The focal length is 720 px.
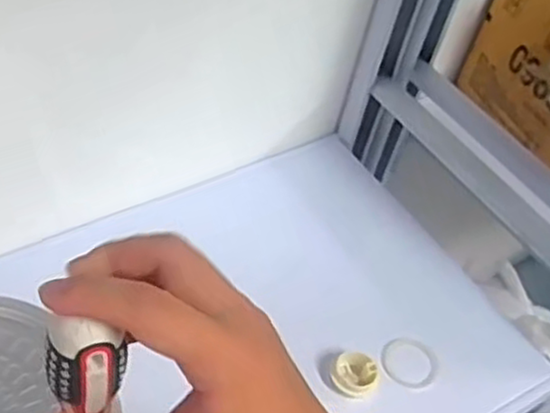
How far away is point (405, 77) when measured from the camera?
0.941m

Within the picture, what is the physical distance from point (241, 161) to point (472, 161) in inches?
10.65

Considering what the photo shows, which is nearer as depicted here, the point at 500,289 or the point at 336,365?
the point at 336,365

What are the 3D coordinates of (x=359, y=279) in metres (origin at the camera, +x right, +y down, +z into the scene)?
(0.093, 0.081, 0.812)

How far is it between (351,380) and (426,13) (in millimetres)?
436

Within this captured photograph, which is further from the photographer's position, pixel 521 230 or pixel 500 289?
pixel 500 289

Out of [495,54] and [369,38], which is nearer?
[369,38]

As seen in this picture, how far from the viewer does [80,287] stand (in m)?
0.273

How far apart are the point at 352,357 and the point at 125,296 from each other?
0.496m

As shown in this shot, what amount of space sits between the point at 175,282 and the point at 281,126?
611 mm

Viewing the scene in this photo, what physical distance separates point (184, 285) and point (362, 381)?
1.527ft

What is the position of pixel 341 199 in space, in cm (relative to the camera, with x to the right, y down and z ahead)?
(7.8, -0.8, 87.1)

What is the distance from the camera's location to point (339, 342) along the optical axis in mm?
786

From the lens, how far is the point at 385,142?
1.001 meters

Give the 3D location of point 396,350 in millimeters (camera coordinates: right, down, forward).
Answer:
(128, 153, 772)

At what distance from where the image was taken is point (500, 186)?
84.0 cm

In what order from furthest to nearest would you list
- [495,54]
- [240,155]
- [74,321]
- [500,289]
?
1. [500,289]
2. [495,54]
3. [240,155]
4. [74,321]

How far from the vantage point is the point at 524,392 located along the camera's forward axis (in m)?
0.767

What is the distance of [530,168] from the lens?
0.866 m

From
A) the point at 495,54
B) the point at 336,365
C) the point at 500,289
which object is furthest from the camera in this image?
the point at 500,289

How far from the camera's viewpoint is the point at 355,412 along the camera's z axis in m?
0.708

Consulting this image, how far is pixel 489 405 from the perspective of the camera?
74.6cm

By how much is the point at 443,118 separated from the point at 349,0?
0.642ft
